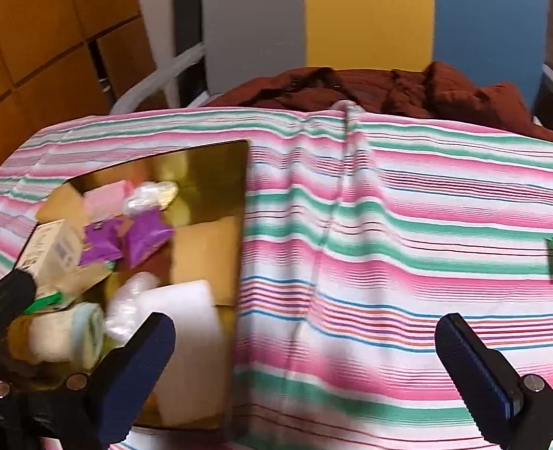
In this photo, of the gold tin box at (214, 161) and the striped tablecloth at (407, 222), the more distant one is the gold tin box.
The depth gap between point (418, 318) and the farther point (452, 34) is 43.8cm.
Between the white block at (193, 324) and point (485, 54), the nearer to the camera turns out to be the white block at (193, 324).
Of point (359, 160) and point (398, 239), the more distant from the viewpoint is point (359, 160).
Comparing point (216, 163) and point (511, 57), the more distant object is point (511, 57).
